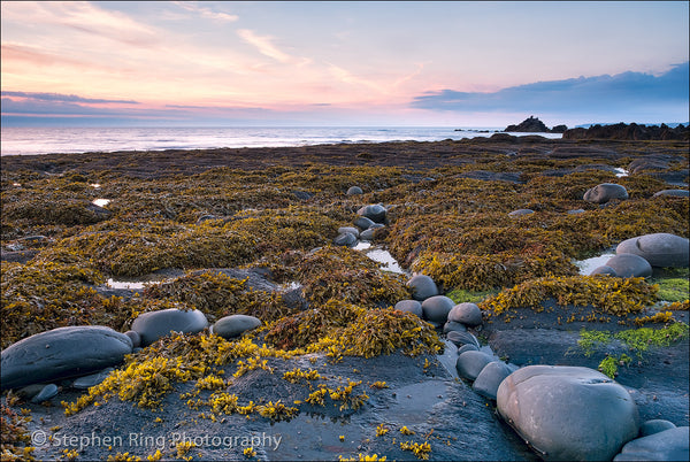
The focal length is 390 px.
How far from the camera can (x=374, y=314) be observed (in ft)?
11.6

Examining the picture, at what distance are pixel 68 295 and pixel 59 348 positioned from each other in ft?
5.05

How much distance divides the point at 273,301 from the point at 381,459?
8.67 ft

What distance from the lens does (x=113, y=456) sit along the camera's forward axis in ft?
6.92

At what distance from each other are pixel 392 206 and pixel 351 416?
723cm

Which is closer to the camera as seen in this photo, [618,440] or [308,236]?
[618,440]

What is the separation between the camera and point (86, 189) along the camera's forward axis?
13266mm

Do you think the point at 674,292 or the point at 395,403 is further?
the point at 674,292

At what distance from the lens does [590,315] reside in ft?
12.3

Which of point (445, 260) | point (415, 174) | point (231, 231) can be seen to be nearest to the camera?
point (445, 260)

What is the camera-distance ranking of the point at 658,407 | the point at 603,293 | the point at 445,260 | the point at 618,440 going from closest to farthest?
the point at 618,440
the point at 658,407
the point at 603,293
the point at 445,260

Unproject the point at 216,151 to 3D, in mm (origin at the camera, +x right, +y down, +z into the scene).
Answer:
(-9591, -5978, 28984)

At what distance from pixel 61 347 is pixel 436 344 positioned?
3003 millimetres

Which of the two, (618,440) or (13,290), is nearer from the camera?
(618,440)

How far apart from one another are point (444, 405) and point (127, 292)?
4037 millimetres

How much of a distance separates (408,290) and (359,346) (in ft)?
5.61

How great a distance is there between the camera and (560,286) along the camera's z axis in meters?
4.16

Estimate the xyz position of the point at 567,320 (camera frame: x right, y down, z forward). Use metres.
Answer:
(2.17, 0.87, 3.79)

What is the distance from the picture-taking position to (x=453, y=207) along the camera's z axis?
908cm

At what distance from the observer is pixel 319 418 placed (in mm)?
2447

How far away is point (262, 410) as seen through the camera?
243cm

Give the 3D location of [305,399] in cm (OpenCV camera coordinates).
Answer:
(-26, 112, 257)

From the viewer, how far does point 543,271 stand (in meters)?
4.95
